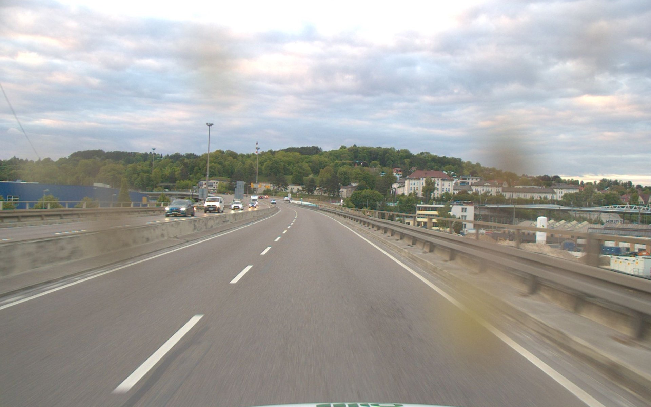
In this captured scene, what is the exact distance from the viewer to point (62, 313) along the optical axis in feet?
24.6

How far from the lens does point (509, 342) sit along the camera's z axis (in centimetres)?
613

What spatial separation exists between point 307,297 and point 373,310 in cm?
143

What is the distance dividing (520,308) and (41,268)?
9194 millimetres

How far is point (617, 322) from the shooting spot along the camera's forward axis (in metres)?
6.06

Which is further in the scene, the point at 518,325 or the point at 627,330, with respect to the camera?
the point at 518,325

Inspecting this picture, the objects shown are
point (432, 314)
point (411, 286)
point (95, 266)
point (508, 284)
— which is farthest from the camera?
point (95, 266)

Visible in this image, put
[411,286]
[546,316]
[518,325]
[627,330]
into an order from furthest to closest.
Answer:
[411,286] → [518,325] → [546,316] → [627,330]

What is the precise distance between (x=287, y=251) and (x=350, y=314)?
982 centimetres

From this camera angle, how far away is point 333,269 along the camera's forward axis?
1273 centimetres

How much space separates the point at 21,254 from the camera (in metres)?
10.5

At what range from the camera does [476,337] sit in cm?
633

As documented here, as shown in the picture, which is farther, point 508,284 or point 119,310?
point 508,284

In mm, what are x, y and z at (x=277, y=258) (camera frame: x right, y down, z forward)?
(-1451, 1510, 14843)

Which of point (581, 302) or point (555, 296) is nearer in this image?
point (581, 302)

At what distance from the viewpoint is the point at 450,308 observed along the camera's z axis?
26.3 feet

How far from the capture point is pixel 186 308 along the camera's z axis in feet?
25.7

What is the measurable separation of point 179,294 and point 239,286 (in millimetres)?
1264

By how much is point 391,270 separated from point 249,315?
5.76 metres

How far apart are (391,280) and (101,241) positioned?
803 centimetres

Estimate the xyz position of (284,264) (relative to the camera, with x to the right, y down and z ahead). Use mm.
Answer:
(-1129, 1518, 13501)

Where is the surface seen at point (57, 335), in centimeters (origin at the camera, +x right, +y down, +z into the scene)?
(-308, 146, 618)

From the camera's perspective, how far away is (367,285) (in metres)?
10.1
